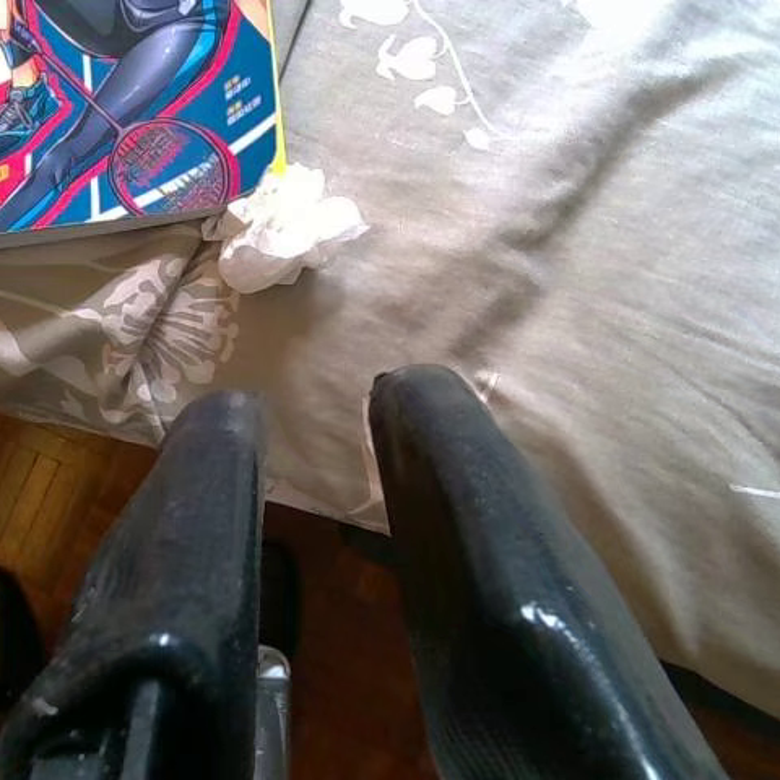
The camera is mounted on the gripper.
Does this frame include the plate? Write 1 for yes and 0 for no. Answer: 0
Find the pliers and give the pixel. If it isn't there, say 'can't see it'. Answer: can't see it
open gripper how much for the crumpled white tissue? If it isn't there, say 'can't see it'. Answer: 2.9 centimetres.
